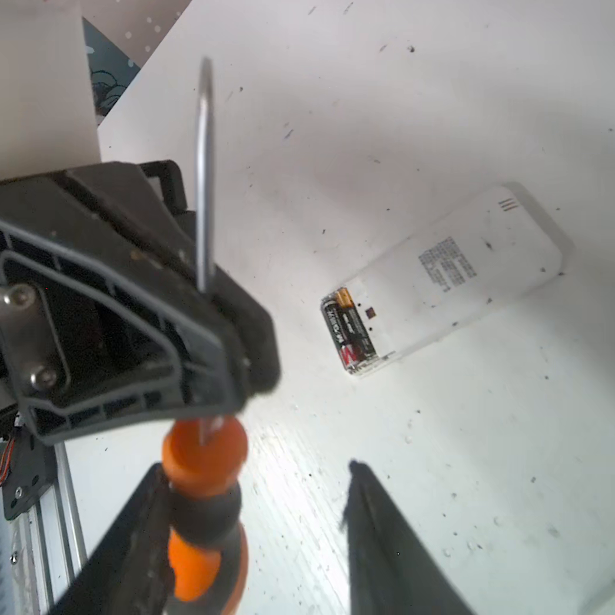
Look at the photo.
[request] Is the end effector's horizontal position to the right of the screwdriver at (203, 456)? Write 1 for yes and 0 for no.
[reply] 1
[request] If the gripper moves right, does it get farther from the batteries at (348, 330)? Write 1 for yes and 0 for no.
[reply] 0
[request] To place the remote control at (450, 277) at the batteries at (348, 330), which direction across the image would it travel, left or right?
[reply] left
[request] On the screen, to get to the screwdriver at (203, 456), which vertical direction does the remote control at (450, 277) need to take?
[reply] down
